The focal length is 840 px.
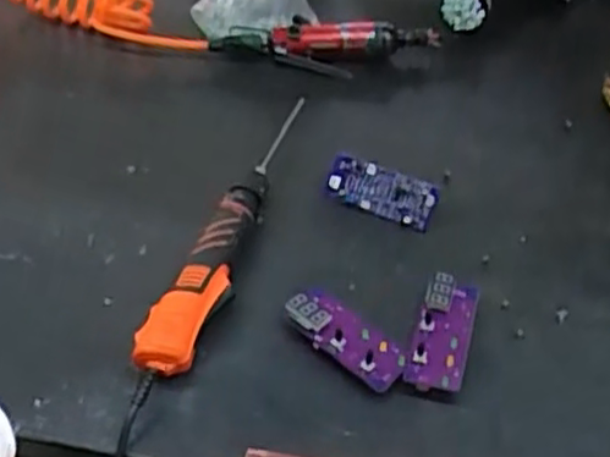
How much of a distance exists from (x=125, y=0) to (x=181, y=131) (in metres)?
0.160

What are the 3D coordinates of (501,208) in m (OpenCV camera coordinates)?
(0.194, -0.020, 0.819)

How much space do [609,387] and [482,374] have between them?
0.111 metres

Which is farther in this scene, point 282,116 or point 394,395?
point 282,116

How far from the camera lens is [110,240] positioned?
795mm

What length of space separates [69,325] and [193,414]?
151 mm

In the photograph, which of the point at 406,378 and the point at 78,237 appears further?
the point at 78,237

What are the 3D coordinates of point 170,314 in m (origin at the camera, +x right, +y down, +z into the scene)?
(-0.111, 0.071, 0.700)

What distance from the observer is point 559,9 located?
3.491 ft

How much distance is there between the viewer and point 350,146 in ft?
3.017

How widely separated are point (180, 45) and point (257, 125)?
0.483ft

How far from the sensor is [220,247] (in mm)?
756

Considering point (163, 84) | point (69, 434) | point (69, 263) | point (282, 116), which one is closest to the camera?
point (69, 434)

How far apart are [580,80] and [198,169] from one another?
47.3 centimetres

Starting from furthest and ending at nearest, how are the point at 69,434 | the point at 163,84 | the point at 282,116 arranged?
the point at 163,84, the point at 282,116, the point at 69,434

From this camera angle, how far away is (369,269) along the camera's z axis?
0.791 meters

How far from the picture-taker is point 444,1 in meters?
1.019

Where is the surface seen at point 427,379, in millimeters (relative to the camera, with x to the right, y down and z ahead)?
(101, 125, 691)

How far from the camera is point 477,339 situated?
2.353 ft

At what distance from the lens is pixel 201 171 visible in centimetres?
87.7

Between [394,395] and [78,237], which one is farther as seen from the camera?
[78,237]

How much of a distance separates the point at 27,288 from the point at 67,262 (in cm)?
4.4

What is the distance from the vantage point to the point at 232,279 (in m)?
0.754
